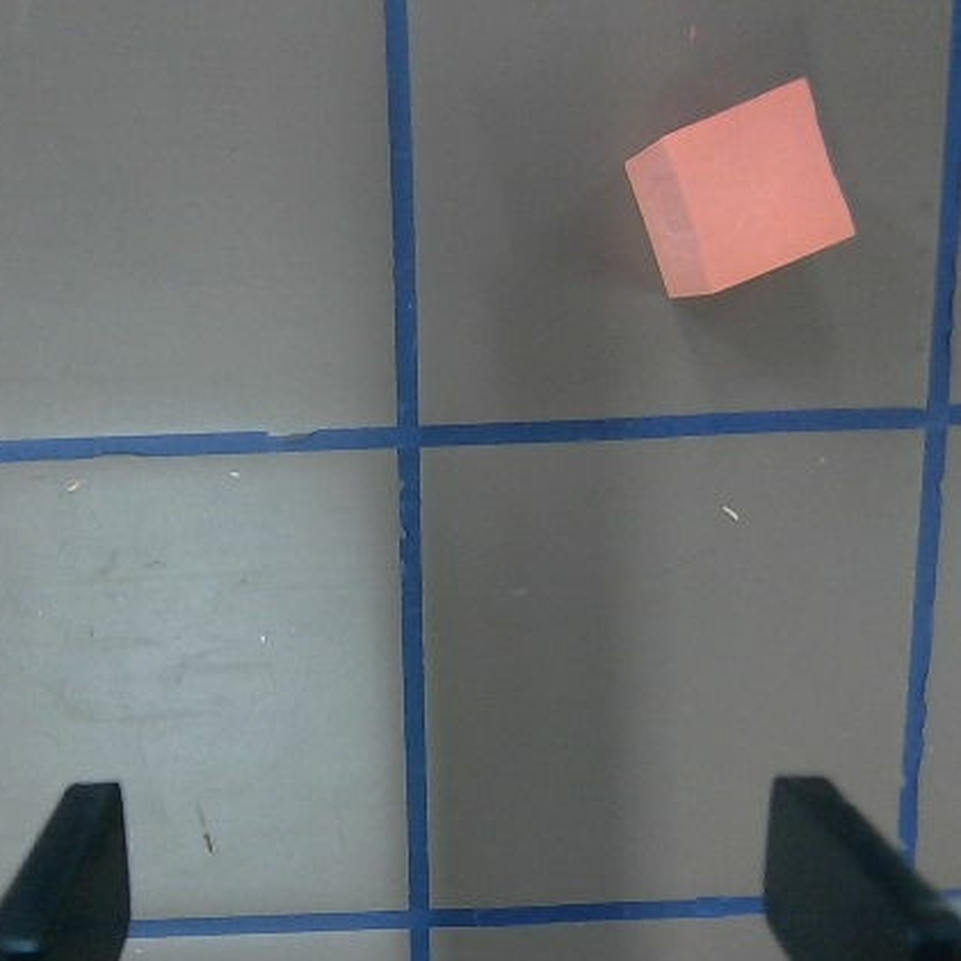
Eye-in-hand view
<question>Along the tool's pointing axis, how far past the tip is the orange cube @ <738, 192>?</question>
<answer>28.5 cm</answer>
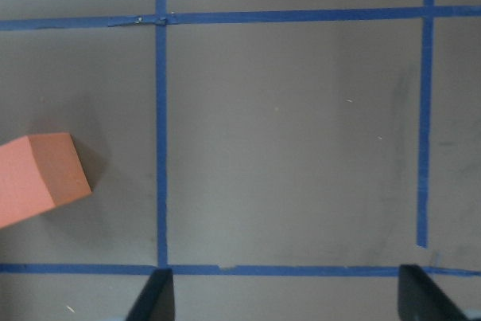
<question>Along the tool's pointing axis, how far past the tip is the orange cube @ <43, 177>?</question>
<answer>13.8 cm</answer>
